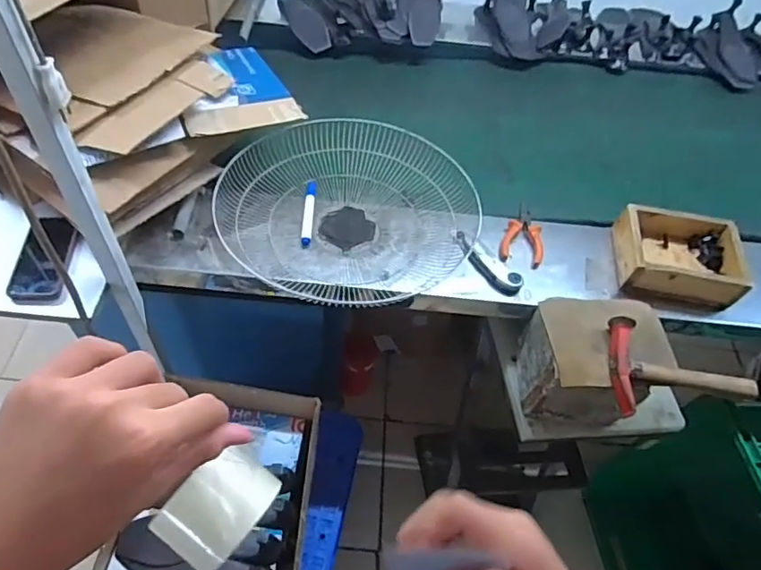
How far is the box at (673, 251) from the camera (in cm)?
89.3
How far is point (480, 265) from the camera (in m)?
0.877
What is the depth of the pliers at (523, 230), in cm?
93.0
